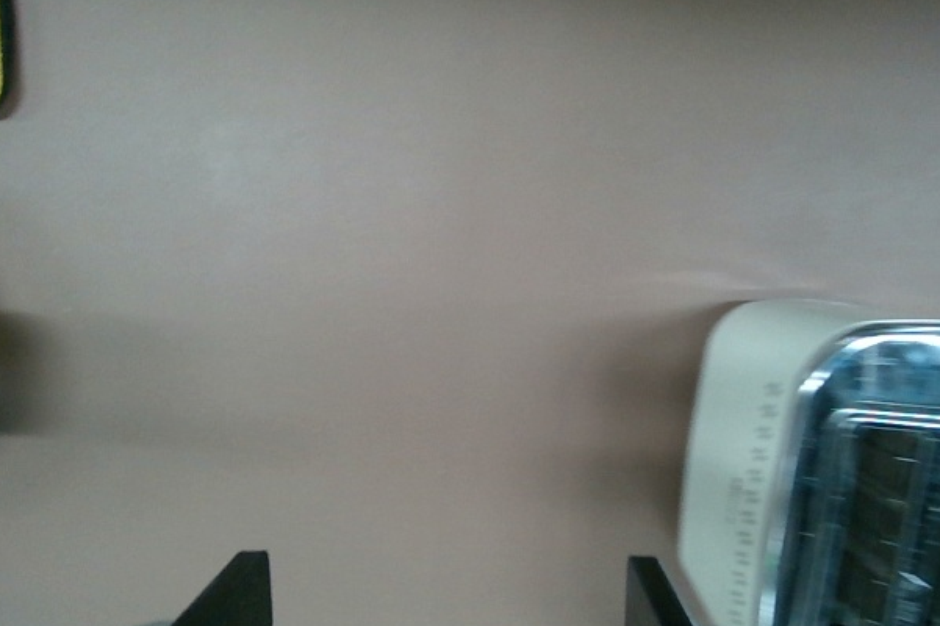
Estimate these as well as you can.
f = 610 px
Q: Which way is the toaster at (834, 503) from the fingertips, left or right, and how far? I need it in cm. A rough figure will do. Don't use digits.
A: Right: nineteen centimetres
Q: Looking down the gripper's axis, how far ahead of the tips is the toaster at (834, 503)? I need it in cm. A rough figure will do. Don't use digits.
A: Fifteen centimetres
